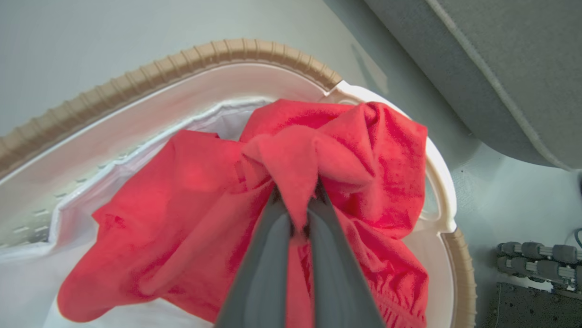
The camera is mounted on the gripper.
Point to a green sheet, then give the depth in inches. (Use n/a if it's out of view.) n/a
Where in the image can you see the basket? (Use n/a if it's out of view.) (131, 84)
